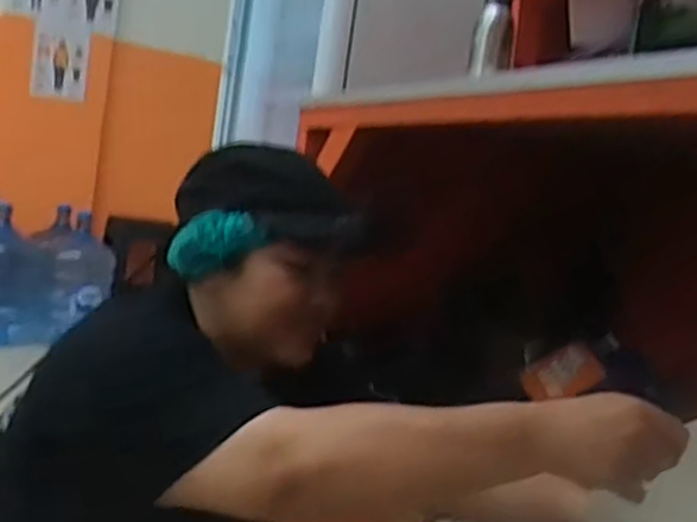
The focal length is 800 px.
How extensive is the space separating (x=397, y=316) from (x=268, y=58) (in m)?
0.795

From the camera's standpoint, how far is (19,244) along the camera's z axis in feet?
9.067

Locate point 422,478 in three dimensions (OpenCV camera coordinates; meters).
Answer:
(0.058, 0.171, 0.631)

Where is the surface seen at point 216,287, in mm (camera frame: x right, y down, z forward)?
(-140, 28, 844)

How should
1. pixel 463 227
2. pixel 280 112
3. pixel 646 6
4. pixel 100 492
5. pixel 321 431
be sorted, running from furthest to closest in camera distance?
pixel 280 112 > pixel 463 227 > pixel 646 6 > pixel 100 492 > pixel 321 431

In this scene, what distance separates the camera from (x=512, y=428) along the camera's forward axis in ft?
2.004

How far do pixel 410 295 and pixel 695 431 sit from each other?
791 mm

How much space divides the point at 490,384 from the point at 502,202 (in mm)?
316

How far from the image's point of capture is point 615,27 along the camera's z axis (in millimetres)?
1280

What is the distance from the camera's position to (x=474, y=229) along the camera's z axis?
1.398 meters

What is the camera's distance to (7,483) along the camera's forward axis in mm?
880

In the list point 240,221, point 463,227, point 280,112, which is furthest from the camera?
point 280,112

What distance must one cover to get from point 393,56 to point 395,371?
588 mm

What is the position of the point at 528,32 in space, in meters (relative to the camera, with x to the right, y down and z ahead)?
(0.323, -0.410, 1.422)

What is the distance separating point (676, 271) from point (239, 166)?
0.712 m

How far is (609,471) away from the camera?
0.640m

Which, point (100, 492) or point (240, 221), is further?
point (100, 492)

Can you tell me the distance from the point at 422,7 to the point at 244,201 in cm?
73.9

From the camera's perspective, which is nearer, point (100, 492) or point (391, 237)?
point (100, 492)

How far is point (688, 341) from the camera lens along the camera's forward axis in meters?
1.288

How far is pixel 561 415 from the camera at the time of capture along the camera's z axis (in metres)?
0.616

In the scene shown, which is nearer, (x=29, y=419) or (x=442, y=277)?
(x=29, y=419)

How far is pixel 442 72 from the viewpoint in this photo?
4.524 feet
